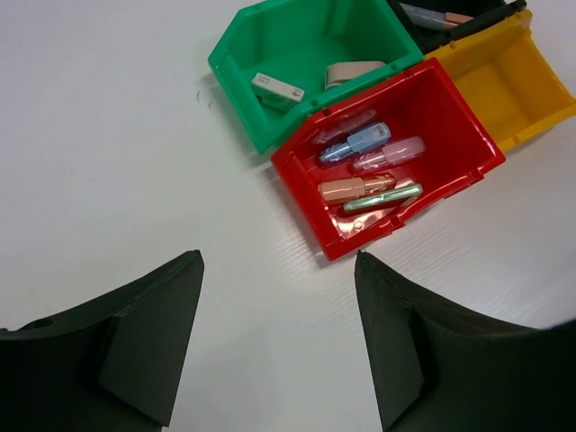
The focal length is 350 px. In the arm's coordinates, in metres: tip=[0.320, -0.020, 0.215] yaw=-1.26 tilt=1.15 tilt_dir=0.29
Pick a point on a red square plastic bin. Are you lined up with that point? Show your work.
Red square plastic bin: at (418, 103)
Spot straight below the gripper: (272, 293)
Offset right in the picture ≈ 0.150 m
Offset up in the picture ≈ 0.190 m
Picture right, in the arm's axes = (cos(yaw), sin(yaw)) = (cos(-1.26), sin(-1.26)) = (0.306, -0.952)
Picture up, in the arm's axes = (-sin(yaw), cos(yaw)) = (0.952, 0.306)
Move = offset right × picture right + offset up × picture up = 0.150 × (0.306, -0.952) + 0.190 × (0.952, 0.306) = (0.227, -0.085) m
Goal = tip + move = (0.320, -0.020) + (0.227, -0.085) = (0.547, -0.105) m
Distance to move = √(0.227² + (-0.085)²) = 0.242 m
Lined up (within 0.02 m)? 0.242 ≥ 0.02, so no
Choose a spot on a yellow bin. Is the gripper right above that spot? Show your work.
Yellow bin: at (497, 67)
Spot straight below the gripper: (272, 293)
Offset right in the picture ≈ 0.280 m
Offset up in the picture ≈ 0.276 m
Picture right, in the arm's axes = (cos(yaw), sin(yaw)) = (cos(-1.26), sin(-1.26)) = (0.306, -0.952)
Picture up, in the arm's axes = (-sin(yaw), cos(yaw)) = (0.952, 0.306)
Move = offset right × picture right + offset up × picture up = 0.280 × (0.306, -0.952) + 0.276 × (0.952, 0.306) = (0.348, -0.182) m
Goal = tip + move = (0.320, -0.020) + (0.348, -0.182) = (0.668, -0.202) m
Distance to move = √(0.348² + (-0.182)²) = 0.393 m
Lined up (within 0.02 m)? 0.393 ≥ 0.02, so no
